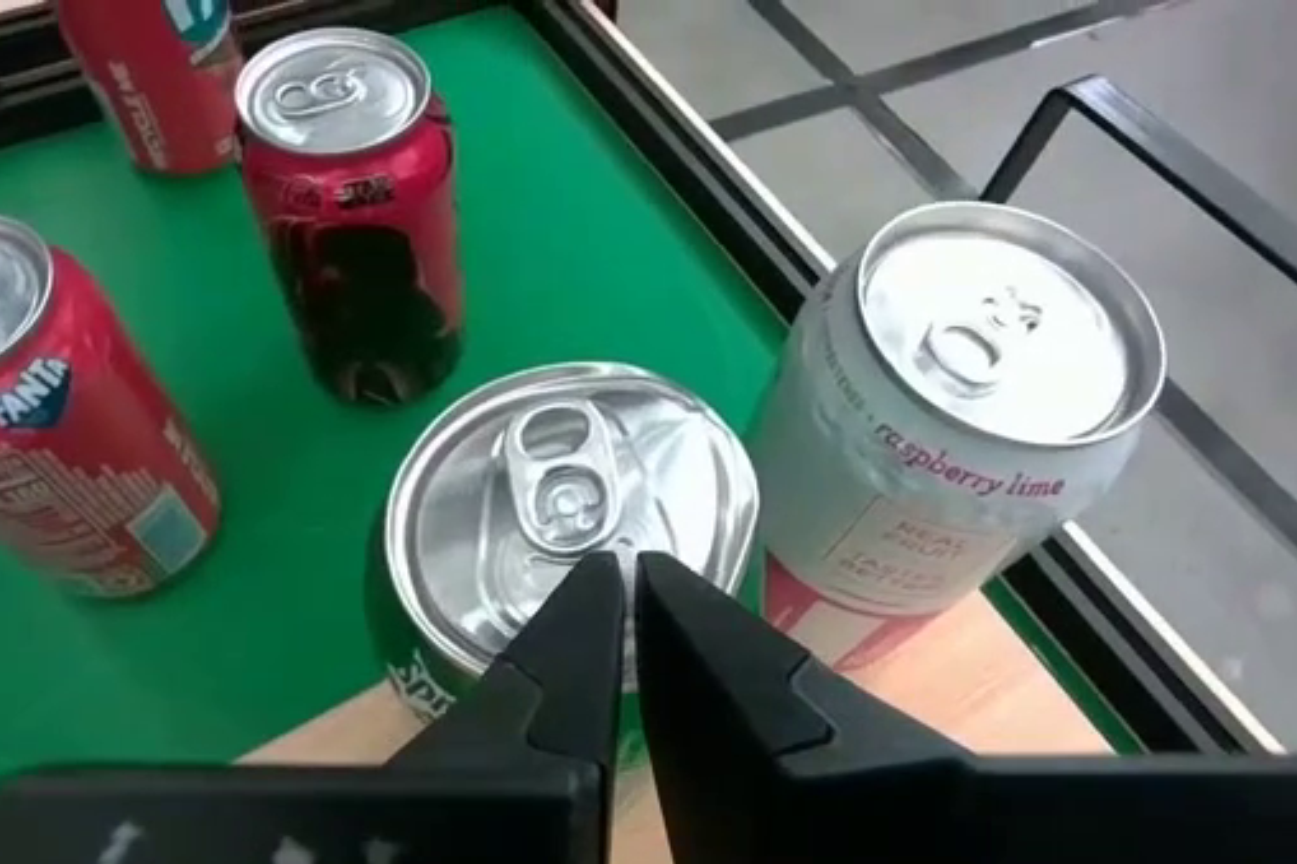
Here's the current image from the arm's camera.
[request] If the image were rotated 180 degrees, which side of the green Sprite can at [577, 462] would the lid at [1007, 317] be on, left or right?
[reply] left
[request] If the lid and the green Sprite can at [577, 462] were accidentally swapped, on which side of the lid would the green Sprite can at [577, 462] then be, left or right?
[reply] right
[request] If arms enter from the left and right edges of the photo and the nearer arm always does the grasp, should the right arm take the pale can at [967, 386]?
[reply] yes
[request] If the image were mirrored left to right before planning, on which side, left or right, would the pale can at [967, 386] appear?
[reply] left
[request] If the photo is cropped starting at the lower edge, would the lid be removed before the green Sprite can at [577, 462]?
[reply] no
